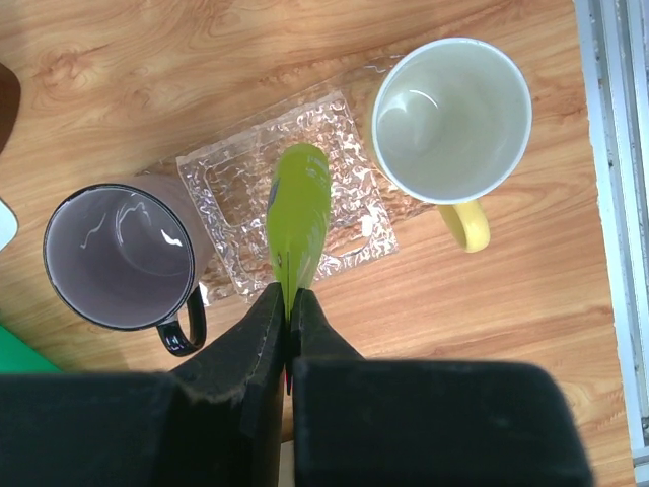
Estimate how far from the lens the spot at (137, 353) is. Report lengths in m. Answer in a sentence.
The distance between the lens and the spot at (137, 353) is 0.362m.

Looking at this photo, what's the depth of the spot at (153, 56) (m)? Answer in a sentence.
Measured from the camera, the spot at (153, 56) is 0.303m away.

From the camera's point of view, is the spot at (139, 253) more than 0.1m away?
yes

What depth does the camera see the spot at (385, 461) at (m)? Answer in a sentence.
Along the camera's viewing axis, the spot at (385, 461) is 0.031m out.

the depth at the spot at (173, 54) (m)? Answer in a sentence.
The spot at (173, 54) is at a depth of 0.303m.

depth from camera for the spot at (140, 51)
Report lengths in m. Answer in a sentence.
Seen from the camera, the spot at (140, 51) lies at a depth of 0.302m.

